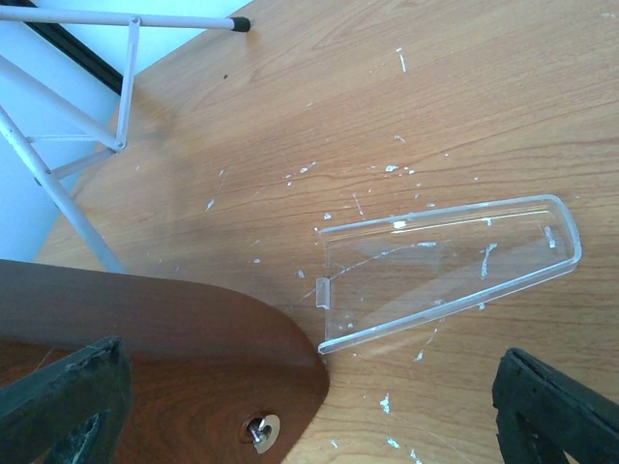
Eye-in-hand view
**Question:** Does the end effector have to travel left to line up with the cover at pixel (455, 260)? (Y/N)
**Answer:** N

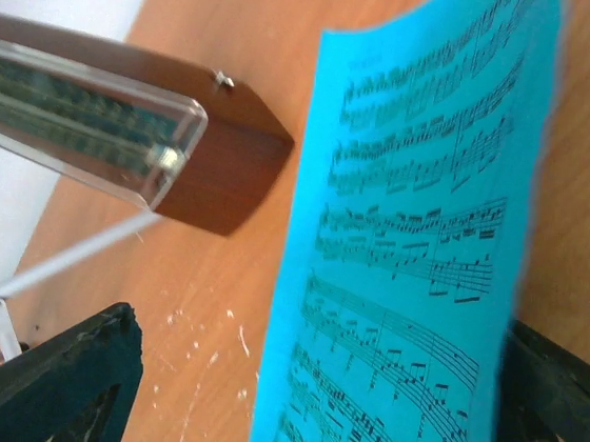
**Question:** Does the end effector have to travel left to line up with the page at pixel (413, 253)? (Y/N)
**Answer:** N

